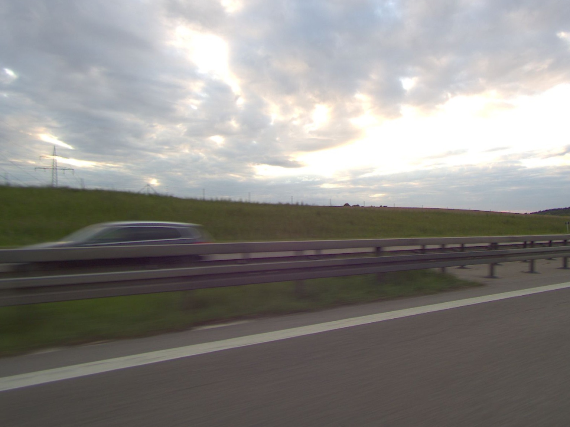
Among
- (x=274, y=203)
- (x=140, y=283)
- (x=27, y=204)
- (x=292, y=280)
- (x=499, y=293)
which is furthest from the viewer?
(x=274, y=203)

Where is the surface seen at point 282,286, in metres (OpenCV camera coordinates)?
(-0.04, 1.37, 7.15)

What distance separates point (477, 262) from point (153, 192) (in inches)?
1165

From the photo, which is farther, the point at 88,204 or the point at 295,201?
the point at 295,201

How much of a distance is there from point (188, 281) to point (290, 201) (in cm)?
3423

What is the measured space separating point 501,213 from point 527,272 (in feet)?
179

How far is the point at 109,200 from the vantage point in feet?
85.5

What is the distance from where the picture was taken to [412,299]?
6.66 metres

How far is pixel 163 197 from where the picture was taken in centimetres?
3262

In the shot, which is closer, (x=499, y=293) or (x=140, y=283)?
(x=140, y=283)

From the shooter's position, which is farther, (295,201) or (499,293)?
(295,201)

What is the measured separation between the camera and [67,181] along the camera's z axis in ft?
100

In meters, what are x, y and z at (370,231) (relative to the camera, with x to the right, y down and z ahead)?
(7.47, 1.52, 31.61)

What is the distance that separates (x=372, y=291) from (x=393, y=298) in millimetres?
533

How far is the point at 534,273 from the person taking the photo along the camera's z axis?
10.2 metres

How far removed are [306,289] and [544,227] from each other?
5232cm

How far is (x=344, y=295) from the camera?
6.69 meters

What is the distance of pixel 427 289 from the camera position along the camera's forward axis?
24.2ft

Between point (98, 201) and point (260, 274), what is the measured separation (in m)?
24.7

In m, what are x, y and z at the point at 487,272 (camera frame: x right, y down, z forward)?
(6.25, 1.74, 10.90)

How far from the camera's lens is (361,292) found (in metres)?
6.96

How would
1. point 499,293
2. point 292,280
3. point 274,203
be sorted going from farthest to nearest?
point 274,203
point 499,293
point 292,280

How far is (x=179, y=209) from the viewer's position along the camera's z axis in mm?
28566
